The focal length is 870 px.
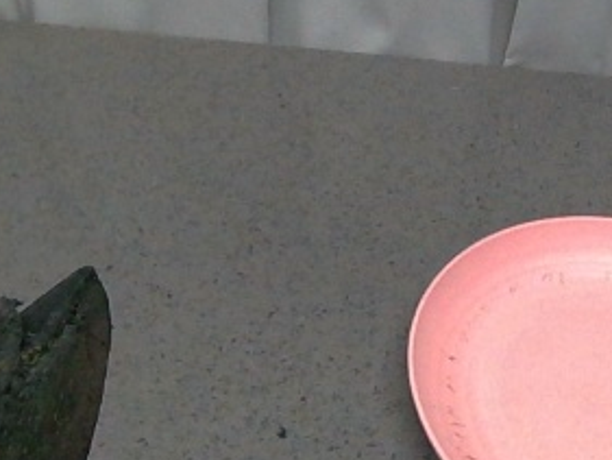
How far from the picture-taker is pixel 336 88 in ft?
2.252

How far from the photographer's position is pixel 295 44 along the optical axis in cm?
76.0

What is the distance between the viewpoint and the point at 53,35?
2.491ft

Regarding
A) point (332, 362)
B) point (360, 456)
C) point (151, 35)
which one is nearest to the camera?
point (360, 456)

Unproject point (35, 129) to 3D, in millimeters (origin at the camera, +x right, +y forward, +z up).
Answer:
(-195, 644, 74)

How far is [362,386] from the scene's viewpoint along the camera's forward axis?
0.450 metres

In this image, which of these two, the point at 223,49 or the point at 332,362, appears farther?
the point at 223,49

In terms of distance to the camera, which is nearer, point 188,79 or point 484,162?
point 484,162

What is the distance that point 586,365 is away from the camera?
449 mm

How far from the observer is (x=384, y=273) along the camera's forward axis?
516 millimetres

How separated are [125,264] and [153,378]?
94 mm

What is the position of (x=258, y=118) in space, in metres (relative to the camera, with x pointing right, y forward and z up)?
(-0.035, 0.653, 0.084)

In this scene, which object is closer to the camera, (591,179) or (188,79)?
(591,179)

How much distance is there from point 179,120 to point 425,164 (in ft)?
0.612

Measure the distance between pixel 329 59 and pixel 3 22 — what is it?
296mm

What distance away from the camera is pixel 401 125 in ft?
2.107

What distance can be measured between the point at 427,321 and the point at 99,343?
1.180ft

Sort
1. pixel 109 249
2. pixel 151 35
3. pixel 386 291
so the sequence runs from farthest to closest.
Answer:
pixel 151 35 → pixel 109 249 → pixel 386 291

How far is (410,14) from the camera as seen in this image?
28.01 inches

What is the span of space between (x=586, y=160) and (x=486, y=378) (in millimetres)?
231

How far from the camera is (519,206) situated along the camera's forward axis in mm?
565

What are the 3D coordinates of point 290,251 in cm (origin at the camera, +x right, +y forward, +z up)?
(-0.8, 53.4, -1.2)

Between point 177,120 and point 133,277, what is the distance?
0.171 m
